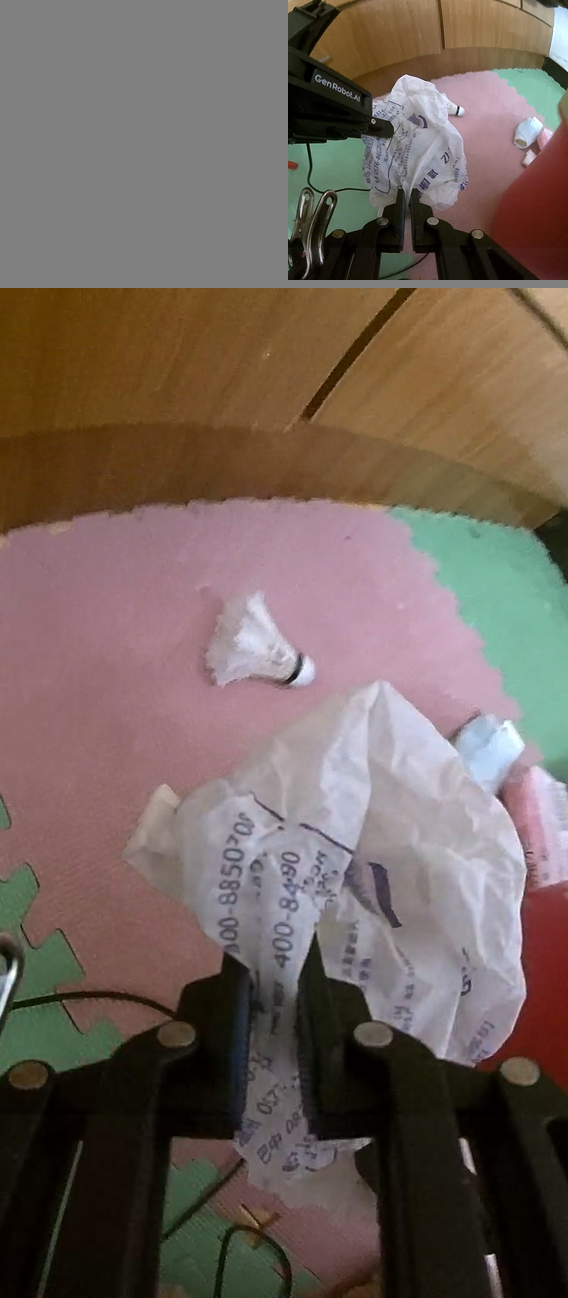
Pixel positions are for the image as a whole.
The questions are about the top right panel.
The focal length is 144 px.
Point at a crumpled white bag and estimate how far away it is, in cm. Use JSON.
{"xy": [418, 149], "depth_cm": 13.3}
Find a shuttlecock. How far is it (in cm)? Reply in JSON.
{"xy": [456, 110], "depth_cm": 36.3}
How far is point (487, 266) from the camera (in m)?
0.04
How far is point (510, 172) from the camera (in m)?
0.27
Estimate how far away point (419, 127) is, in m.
0.13
